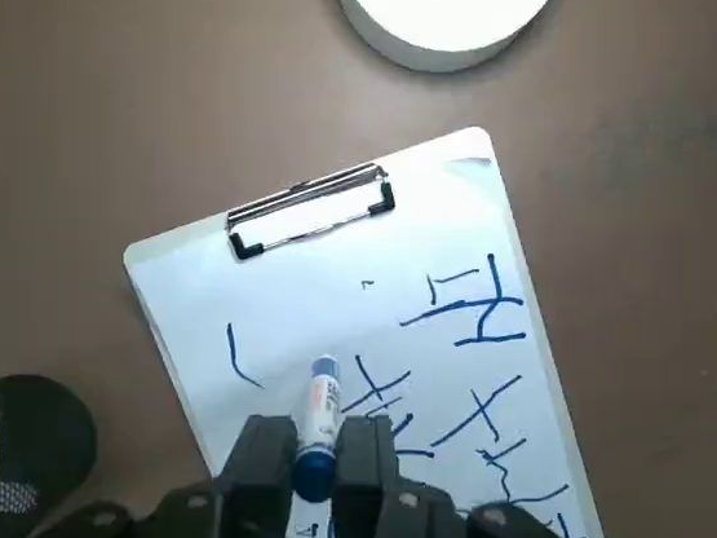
What's the distance to pixel column 133, row 432 from the camera position (meters)? Answer: 0.298
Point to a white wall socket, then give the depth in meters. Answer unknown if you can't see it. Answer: unknown
How far is the blue pen located at column 317, row 418 located from pixel column 111, row 458 (meters)? Answer unknown if you can't see it. Answer: 0.217
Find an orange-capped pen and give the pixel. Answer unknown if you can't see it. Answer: unknown
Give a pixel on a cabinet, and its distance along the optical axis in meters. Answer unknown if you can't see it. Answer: unknown
